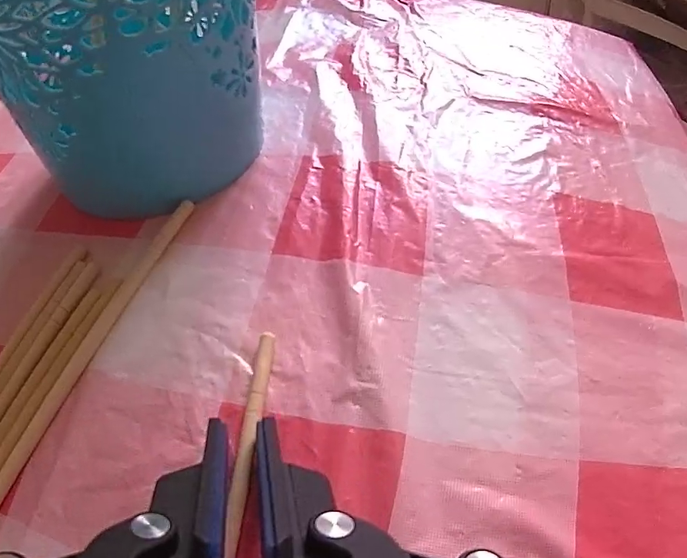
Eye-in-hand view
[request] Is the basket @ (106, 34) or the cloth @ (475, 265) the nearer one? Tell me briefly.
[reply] Should be the basket.
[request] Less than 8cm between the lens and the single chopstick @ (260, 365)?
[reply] nope
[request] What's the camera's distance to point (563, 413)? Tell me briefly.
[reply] The camera is 12.9cm from point (563, 413).
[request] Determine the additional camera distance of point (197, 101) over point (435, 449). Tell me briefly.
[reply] Depth difference is 2.6cm.
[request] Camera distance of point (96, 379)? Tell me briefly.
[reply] Looks like 13.4cm.
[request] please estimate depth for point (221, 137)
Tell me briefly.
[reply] Point (221, 137) sits about 16.8cm away.
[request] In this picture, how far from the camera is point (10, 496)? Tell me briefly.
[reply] That's 10.6cm.
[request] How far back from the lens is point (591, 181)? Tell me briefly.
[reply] 19.2cm.
